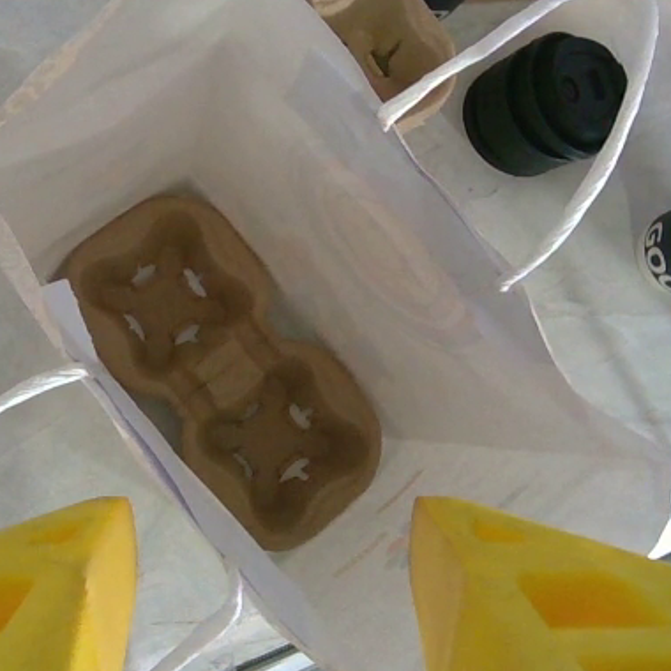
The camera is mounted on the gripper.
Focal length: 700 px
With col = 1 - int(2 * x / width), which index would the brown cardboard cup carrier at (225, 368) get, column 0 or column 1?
column 1
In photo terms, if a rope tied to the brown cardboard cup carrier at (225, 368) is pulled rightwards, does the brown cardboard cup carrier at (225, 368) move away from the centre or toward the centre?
toward the centre
